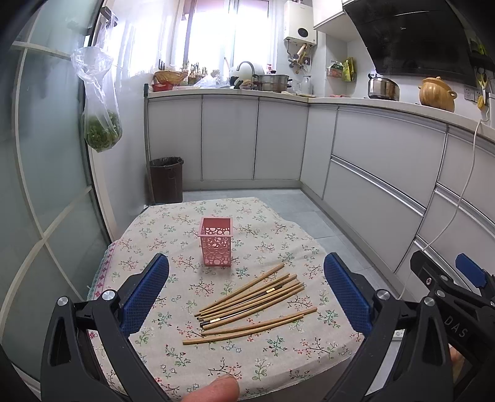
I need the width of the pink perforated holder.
Probably around 7.0 cm.
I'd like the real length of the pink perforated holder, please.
12.4 cm, roughly.
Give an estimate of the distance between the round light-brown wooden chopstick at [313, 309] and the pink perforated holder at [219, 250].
Around 25.4 cm, point to point.
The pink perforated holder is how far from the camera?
Roughly 43.9 cm.
